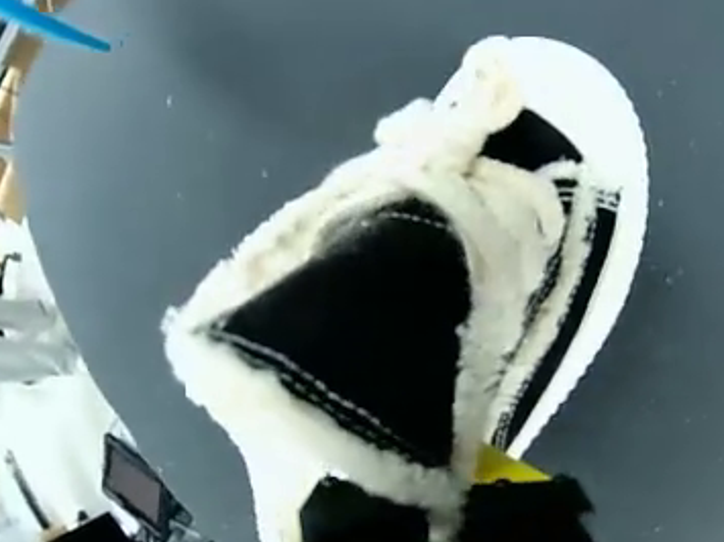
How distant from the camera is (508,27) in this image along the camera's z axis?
198mm

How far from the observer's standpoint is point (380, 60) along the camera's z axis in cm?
22.4

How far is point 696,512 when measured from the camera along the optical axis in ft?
0.509

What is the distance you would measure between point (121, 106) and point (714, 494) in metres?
0.506

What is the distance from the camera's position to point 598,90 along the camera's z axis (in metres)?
0.152

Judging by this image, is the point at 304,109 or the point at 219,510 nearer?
the point at 304,109

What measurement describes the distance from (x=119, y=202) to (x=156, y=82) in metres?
0.098

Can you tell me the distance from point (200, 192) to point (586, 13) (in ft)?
0.850

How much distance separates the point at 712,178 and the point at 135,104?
403 millimetres

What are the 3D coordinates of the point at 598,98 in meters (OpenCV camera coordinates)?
(0.098, -0.075, 0.152)

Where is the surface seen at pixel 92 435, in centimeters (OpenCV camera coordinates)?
(-120.7, 68.7, 149.8)

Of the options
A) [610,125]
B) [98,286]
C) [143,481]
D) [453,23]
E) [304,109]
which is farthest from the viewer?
[143,481]

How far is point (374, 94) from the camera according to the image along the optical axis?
224 millimetres

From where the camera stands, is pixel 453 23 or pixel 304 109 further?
pixel 304 109

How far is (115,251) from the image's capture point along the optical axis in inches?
11.93

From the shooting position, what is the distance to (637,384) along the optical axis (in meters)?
0.174

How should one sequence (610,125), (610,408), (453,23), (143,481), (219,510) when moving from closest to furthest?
(610,125) < (610,408) < (453,23) < (219,510) < (143,481)

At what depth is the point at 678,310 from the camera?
16.7 cm

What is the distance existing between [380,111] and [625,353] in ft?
0.591

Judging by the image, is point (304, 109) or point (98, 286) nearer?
point (304, 109)

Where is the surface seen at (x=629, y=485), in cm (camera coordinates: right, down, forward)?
(13.5, 11.6, 17.2)

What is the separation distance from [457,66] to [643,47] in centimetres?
10.5

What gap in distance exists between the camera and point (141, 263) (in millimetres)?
289
